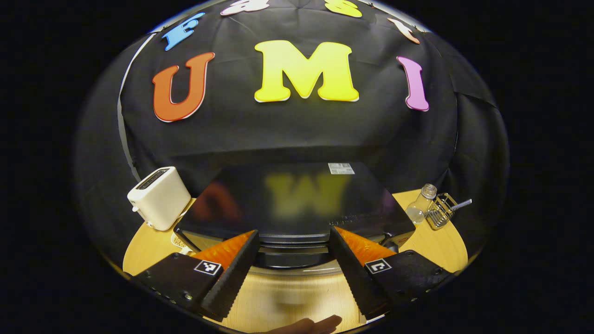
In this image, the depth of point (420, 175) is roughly 51.3 cm.
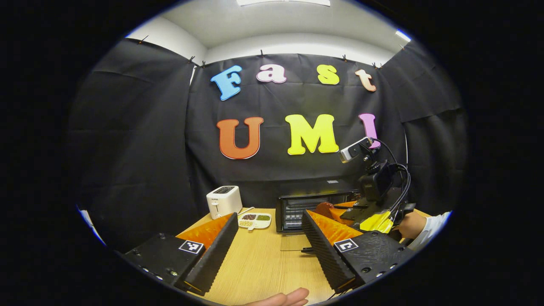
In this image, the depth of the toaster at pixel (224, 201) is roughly 53.1 cm.
